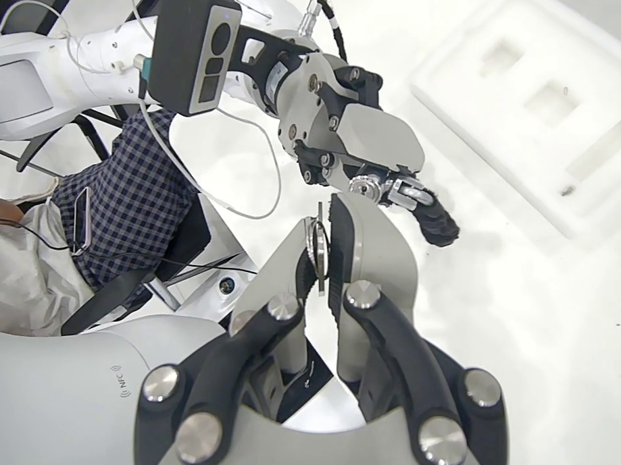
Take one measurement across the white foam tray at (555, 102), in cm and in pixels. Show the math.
True size ≈ 21.5 cm
Edge pixels: (496, 169), (615, 40)
Apparent size = √((615 − 496)² + (169 − 40)²) = 176 px
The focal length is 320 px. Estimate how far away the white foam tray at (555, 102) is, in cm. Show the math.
Distance = focal length × true size / apparent size = 320 × 21.5 / 176 = 39.1 cm
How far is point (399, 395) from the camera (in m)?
0.067
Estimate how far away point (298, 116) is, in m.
0.243
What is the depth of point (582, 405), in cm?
37.7
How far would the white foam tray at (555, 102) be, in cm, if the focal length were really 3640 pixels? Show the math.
Distance = focal length × true size / apparent size = 3640 × 21.5 / 176 = 444.7 cm
